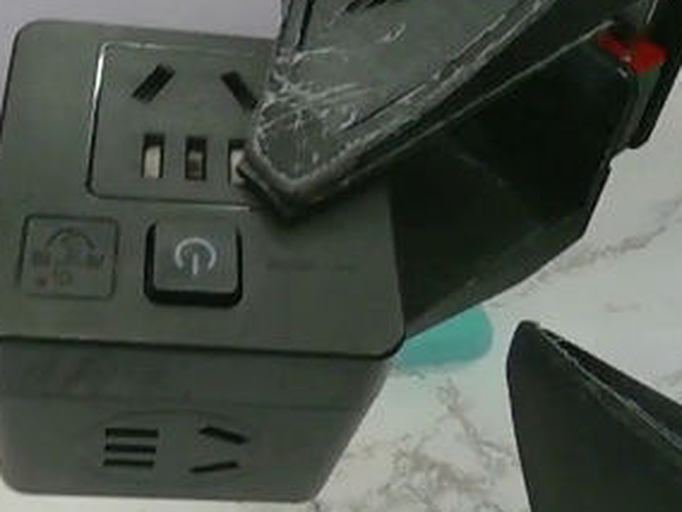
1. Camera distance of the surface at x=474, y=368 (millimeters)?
541 mm
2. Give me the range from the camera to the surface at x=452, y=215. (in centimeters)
20.8 cm
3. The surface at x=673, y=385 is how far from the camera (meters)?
0.503 m
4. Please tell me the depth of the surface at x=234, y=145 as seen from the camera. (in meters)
0.138 m
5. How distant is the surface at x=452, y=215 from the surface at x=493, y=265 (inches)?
0.6 in
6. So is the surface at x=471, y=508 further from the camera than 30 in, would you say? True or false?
false
